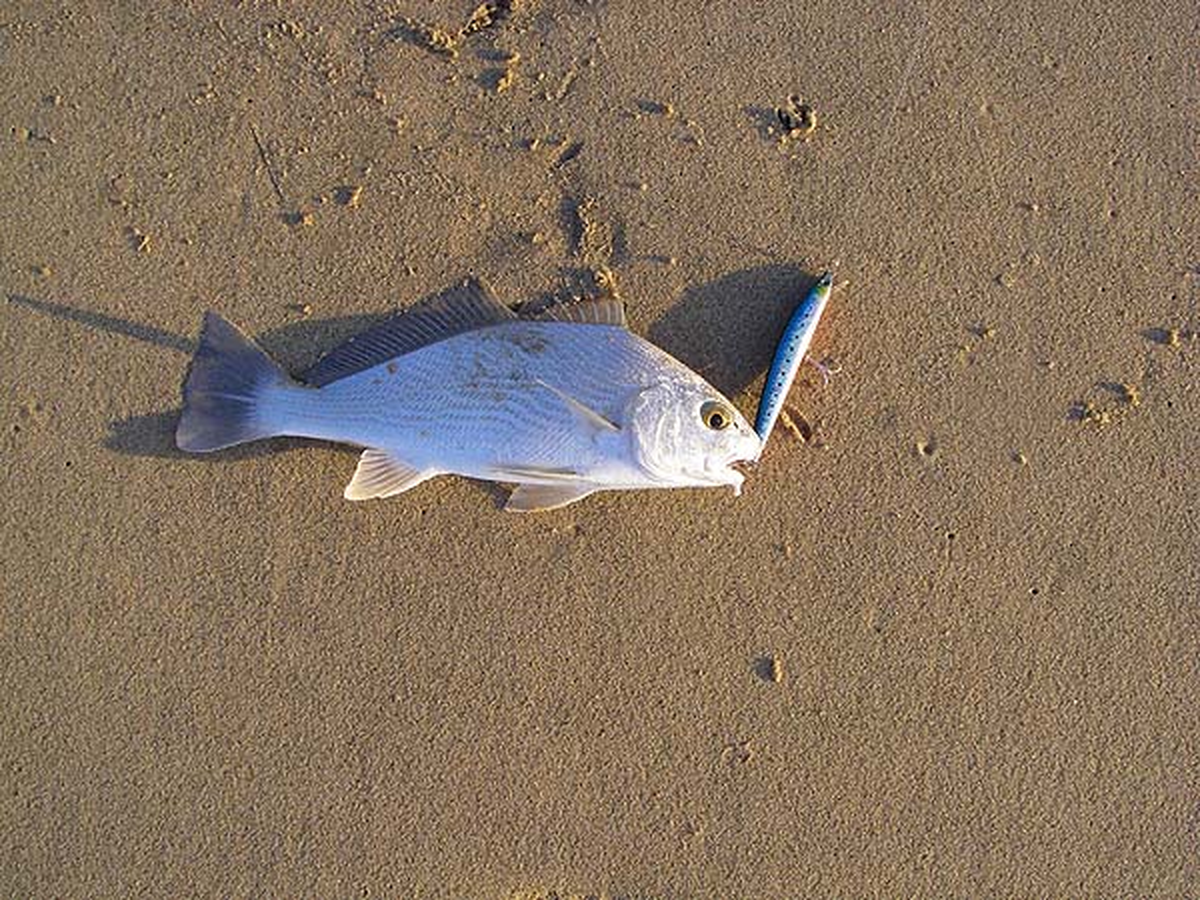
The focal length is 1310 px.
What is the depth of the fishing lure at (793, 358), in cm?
71.3
